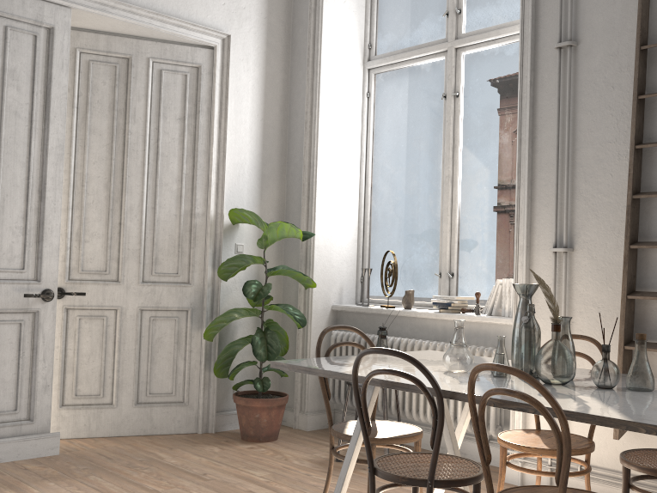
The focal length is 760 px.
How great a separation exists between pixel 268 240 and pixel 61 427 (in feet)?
6.17

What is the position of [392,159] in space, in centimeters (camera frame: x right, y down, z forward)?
(50, -68, 592)

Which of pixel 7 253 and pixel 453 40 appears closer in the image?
pixel 7 253

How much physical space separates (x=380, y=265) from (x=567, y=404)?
3.55 meters

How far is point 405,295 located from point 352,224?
88cm

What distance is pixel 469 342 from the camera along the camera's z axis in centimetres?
501

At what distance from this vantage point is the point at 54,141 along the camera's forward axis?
483 cm

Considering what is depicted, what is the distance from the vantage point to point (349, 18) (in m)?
6.05

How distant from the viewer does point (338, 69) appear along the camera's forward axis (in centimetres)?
596

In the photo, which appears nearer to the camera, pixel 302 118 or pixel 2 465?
pixel 2 465

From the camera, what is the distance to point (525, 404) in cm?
245

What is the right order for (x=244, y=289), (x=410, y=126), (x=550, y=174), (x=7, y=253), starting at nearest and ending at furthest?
(x=550, y=174)
(x=7, y=253)
(x=244, y=289)
(x=410, y=126)

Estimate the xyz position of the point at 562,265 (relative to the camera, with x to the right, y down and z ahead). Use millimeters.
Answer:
(1301, 107, 4188)

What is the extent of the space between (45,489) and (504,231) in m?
3.19

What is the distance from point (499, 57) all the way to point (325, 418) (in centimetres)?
295

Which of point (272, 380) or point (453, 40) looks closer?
point (453, 40)

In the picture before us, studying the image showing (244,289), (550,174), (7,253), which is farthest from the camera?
(244,289)

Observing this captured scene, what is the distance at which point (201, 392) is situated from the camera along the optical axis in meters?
5.52

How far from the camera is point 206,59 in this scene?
5606mm

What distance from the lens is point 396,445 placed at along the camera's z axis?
3.78m

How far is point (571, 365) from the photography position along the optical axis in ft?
9.40

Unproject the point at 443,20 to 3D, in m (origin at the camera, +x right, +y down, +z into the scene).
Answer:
(0.85, -1.68, 5.61)

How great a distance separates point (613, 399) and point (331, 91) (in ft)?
12.7
